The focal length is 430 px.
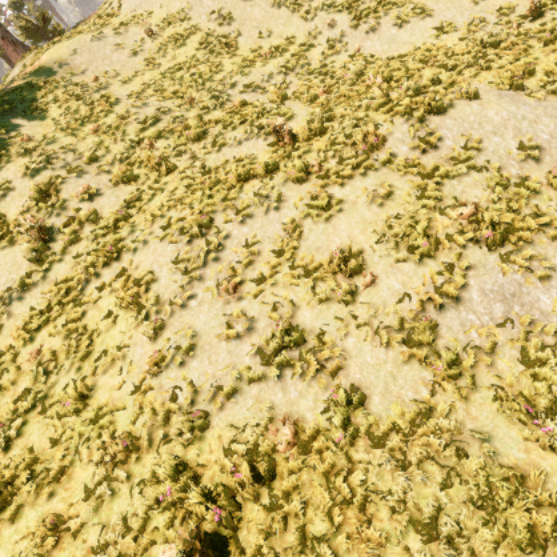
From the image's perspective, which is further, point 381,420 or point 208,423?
point 208,423

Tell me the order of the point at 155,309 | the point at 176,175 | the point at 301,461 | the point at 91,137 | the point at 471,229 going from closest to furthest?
the point at 301,461
the point at 471,229
the point at 155,309
the point at 176,175
the point at 91,137

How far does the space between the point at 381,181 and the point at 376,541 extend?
6.52 meters

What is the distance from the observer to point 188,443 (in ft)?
22.4

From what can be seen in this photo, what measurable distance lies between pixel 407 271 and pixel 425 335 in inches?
51.1

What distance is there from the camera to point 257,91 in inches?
571

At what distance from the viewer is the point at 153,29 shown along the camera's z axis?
682 inches

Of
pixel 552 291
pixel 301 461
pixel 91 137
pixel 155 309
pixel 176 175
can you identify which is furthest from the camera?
pixel 91 137

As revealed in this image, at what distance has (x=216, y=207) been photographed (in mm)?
10096

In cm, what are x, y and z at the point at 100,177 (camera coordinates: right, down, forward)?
(-521, -302, 1241)

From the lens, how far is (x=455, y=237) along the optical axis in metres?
7.71

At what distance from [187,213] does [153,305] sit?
8.41 feet

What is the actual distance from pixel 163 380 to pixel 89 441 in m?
1.42

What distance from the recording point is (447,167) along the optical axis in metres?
8.91

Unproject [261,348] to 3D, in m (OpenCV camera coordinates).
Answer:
(-0.28, 1.15, 7.62)

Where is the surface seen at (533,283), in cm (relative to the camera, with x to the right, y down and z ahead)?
(424, 4, 701)

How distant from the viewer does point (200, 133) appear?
1230 centimetres

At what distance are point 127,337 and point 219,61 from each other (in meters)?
12.0

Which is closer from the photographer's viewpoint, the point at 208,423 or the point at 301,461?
the point at 301,461

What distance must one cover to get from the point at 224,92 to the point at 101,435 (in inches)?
455

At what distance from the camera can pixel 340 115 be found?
35.4 ft

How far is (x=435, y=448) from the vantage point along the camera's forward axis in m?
5.87

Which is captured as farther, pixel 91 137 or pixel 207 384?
pixel 91 137
